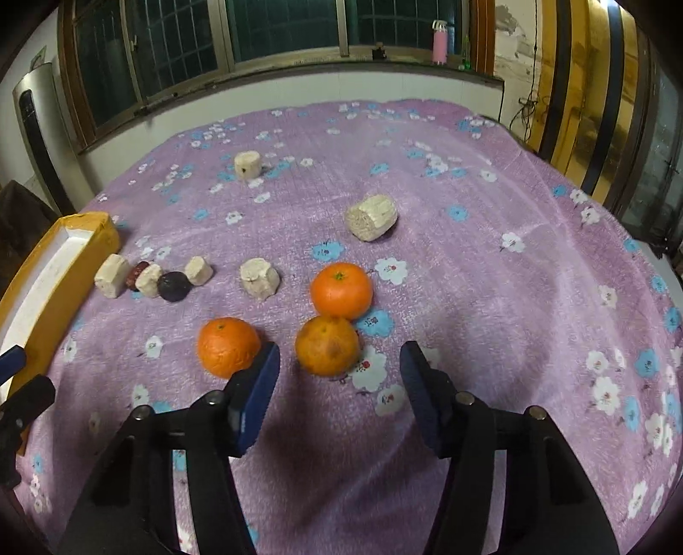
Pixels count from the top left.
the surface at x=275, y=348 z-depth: 11 centimetres
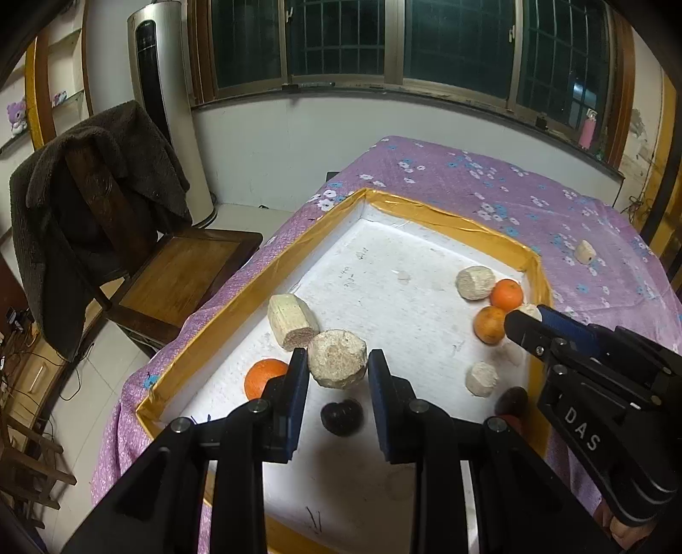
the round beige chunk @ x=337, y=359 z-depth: 11 centimetres
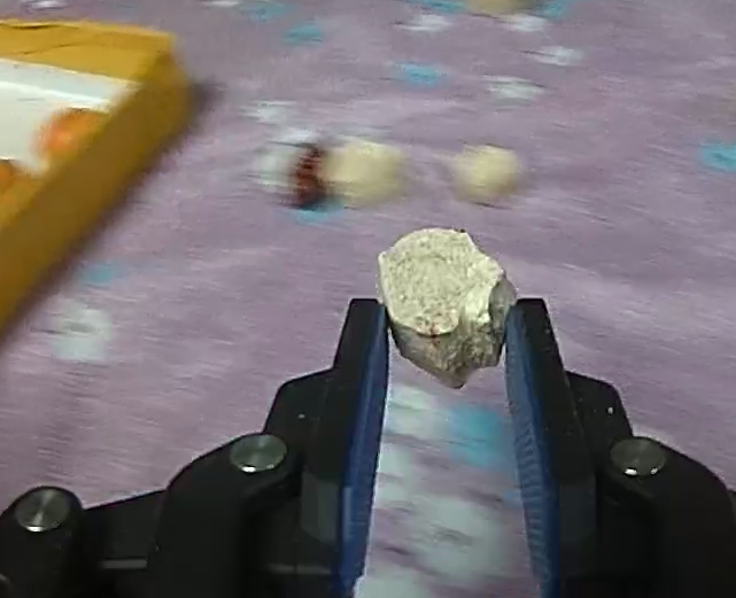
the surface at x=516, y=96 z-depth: 30 centimetres
